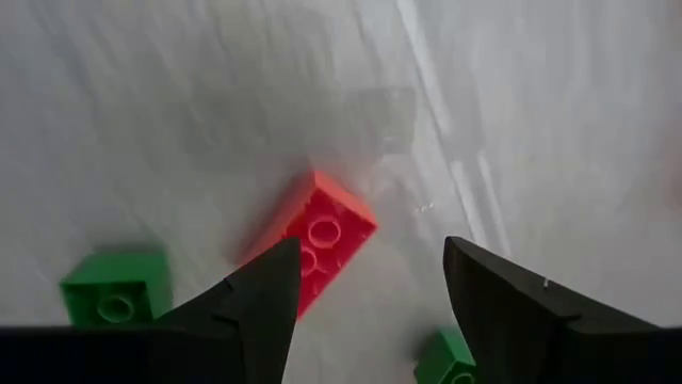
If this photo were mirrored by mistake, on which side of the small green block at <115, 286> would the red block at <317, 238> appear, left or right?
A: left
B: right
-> A
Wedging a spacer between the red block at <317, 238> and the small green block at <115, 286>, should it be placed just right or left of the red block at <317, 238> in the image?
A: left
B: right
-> A
